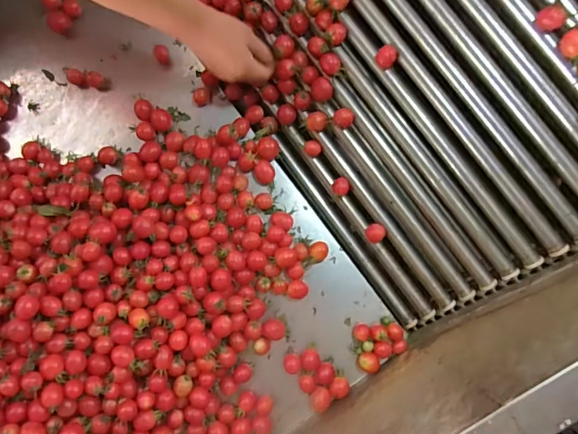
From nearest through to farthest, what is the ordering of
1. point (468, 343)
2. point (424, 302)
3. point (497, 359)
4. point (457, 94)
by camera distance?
point (497, 359) < point (468, 343) < point (457, 94) < point (424, 302)

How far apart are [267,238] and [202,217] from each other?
10.1 cm

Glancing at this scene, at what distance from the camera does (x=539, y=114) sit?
552mm

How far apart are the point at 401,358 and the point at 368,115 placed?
0.350 m

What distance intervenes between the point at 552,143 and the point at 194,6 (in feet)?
1.520

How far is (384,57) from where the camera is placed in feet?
1.922

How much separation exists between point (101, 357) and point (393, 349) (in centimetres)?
40.9

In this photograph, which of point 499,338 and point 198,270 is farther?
point 198,270

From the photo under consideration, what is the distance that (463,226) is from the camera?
0.626 metres

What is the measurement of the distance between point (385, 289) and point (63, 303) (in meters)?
0.465

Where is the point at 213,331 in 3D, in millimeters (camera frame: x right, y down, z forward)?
(-107, 159, 590)

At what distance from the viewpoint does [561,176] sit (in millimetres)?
558

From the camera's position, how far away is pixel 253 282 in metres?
0.634

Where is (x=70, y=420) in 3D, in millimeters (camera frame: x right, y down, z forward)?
(-285, 266, 535)

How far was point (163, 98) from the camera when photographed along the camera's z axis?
2.186ft

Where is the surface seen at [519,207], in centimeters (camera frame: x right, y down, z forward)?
(29.9, -1.2, 58.9)

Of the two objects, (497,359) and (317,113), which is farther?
(317,113)

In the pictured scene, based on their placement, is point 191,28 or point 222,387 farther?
point 222,387

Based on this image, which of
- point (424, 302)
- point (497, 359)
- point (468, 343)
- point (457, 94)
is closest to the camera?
point (497, 359)

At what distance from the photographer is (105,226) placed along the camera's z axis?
22.82 inches

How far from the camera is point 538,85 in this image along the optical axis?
0.544m

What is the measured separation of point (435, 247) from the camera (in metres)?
0.645

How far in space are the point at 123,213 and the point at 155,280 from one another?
110mm
